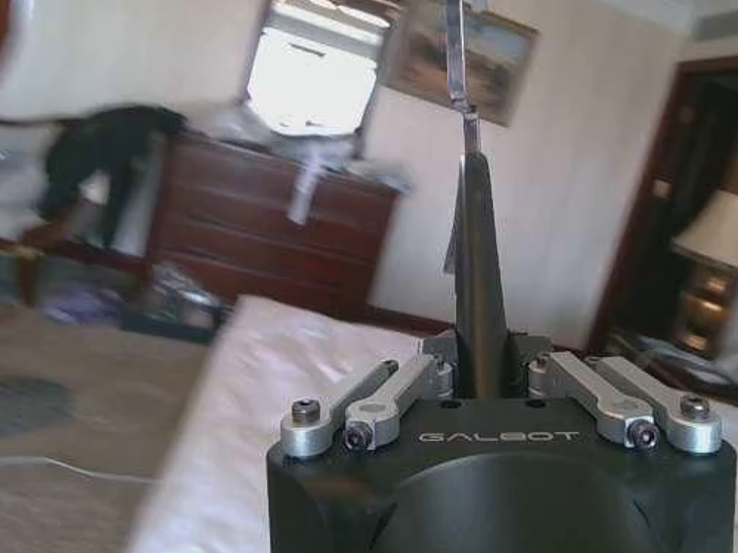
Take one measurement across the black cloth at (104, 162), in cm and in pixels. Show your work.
True span ~ 37.5 cm
Opposite edges: (59, 134), (136, 181)
Apparent span = sqrt((136 - 59)**2 + (181 - 134)**2) = 90 px
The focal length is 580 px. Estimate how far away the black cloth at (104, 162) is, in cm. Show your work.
Distance = focal length * true span / apparent span = 580 * 37.5 / 90 = 241.7 cm
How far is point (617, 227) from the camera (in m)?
3.921
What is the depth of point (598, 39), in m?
3.668
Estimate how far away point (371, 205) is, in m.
3.049
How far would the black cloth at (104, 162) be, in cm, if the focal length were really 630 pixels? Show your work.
Distance = focal length * true span / apparent span = 630 * 37.5 / 90 = 262.5 cm
